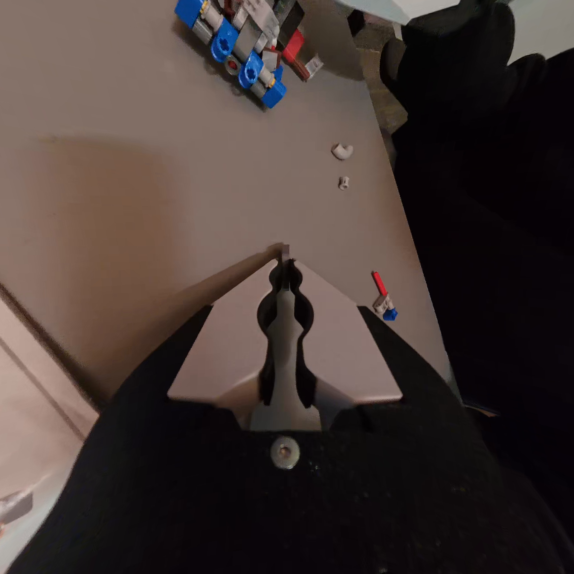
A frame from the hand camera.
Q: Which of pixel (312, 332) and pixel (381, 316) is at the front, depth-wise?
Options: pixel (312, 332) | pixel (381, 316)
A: pixel (312, 332)
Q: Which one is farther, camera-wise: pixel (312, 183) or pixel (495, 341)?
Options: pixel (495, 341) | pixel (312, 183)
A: pixel (495, 341)
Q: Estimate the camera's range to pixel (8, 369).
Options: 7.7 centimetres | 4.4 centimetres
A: 7.7 centimetres
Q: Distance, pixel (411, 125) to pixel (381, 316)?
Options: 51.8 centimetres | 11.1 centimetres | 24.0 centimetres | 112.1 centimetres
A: 24.0 centimetres
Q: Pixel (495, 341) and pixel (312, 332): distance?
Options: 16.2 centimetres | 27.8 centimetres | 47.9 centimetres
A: 27.8 centimetres
